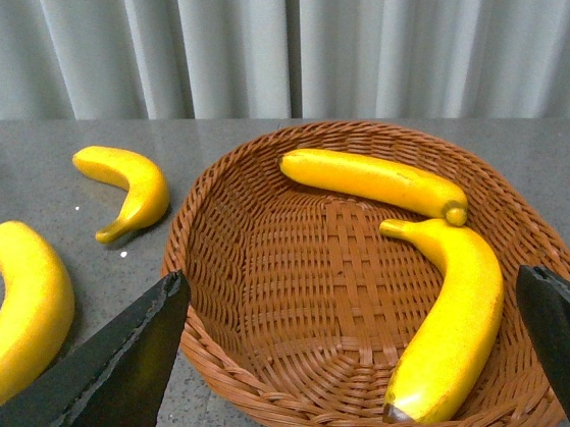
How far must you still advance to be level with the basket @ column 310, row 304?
0.133 m
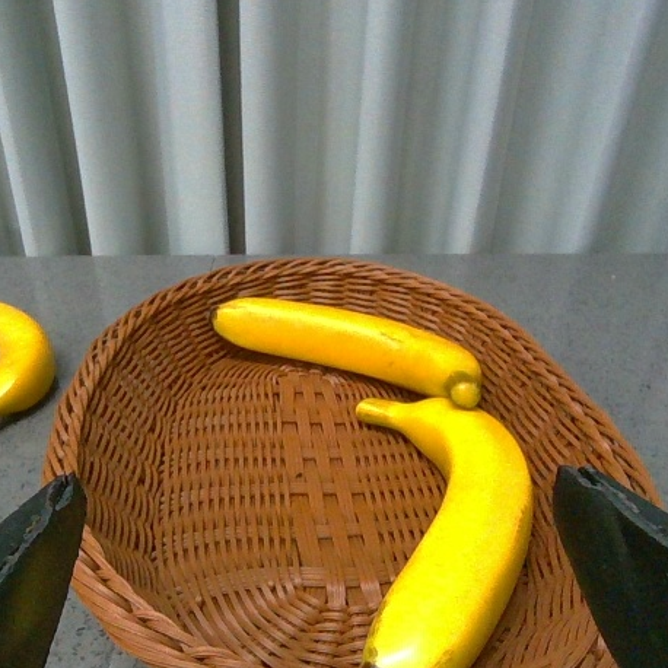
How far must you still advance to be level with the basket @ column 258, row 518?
0.134 m
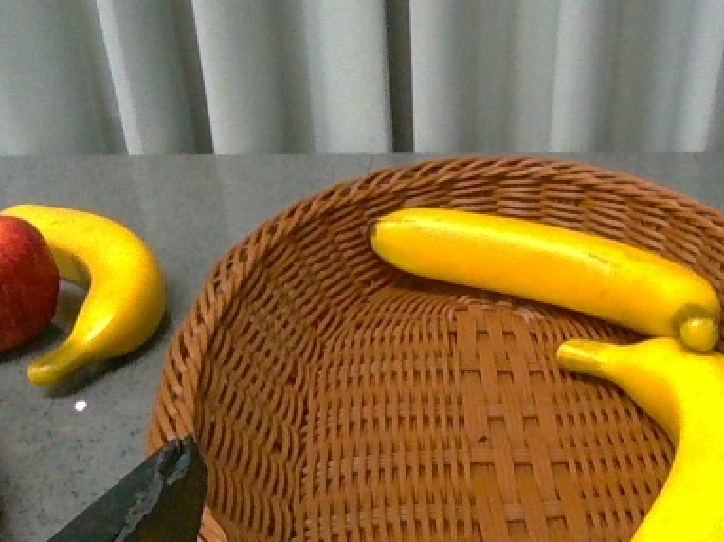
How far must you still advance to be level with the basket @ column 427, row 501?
0.130 m
